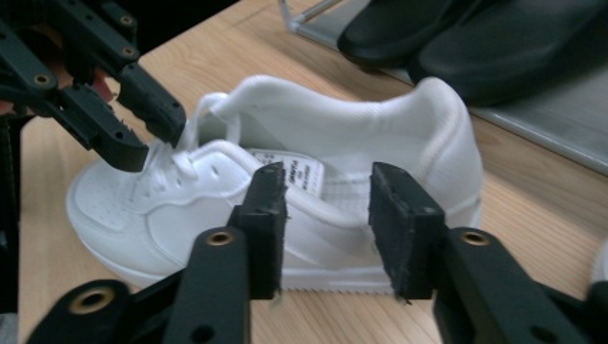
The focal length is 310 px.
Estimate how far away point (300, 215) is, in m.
0.134
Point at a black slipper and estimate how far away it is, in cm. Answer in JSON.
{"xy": [531, 42], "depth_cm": 22.3}
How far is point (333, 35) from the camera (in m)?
0.358
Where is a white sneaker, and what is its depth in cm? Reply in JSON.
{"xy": [139, 214], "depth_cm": 18.1}
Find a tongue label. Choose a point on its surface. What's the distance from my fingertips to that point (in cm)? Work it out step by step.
Where the fingertips would meet: at (327, 189), depth ≈ 11.2 cm
Tongue label: at (304, 169), depth ≈ 18.3 cm
Forward = object depth − fingertip depth = 18.3 − 11.2 = 7.1 cm
Right of the fingertips ≈ -0.8 cm
Down from the fingertips ≈ -0.8 cm
Total distance = √(forward² + right² + down²) = √(7.1² + (-0.8)² + (-0.8)²) = 7.2 cm
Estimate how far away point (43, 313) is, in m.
0.229
